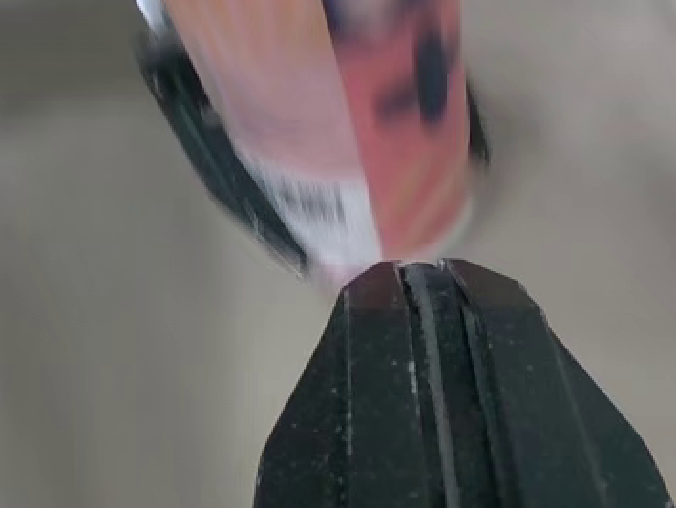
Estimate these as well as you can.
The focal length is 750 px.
Q: Which of the spot at pixel column 401, row 148 or the spot at pixel column 428, row 444 is the shorter distance from the camera? Reply in plain English.
A: Of the spot at pixel column 401, row 148 and the spot at pixel column 428, row 444, nearest the camera position is the spot at pixel column 428, row 444.
Q: I'd like the distance from the camera to the spot at pixel column 224, row 6. Reply in plain English.
A: From the viewpoint of this photo, the spot at pixel column 224, row 6 is 14.3 centimetres away.
Q: How far is the spot at pixel column 388, row 184 to the spot at pixel column 224, row 6? Reply in plain English.
A: As the crow flies, the spot at pixel column 388, row 184 to the spot at pixel column 224, row 6 is 6.3 centimetres.
Q: I want to know how far the spot at pixel column 382, row 432 is from the spot at pixel column 386, row 86. Reply in plain English.
A: The real-world distance between the spot at pixel column 382, row 432 and the spot at pixel column 386, row 86 is approximately 11.1 centimetres.
Q: Tell me the distance from the viewpoint to the spot at pixel column 386, row 86. Reply in plain English.
A: From where the picture was taken, the spot at pixel column 386, row 86 is about 16.1 centimetres away.
Q: I'd like to know the distance between the spot at pixel column 428, row 444 and the spot at pixel column 401, row 148. Reply in plain English.
A: Between the spot at pixel column 428, row 444 and the spot at pixel column 401, row 148, the distance is 12.2 centimetres.
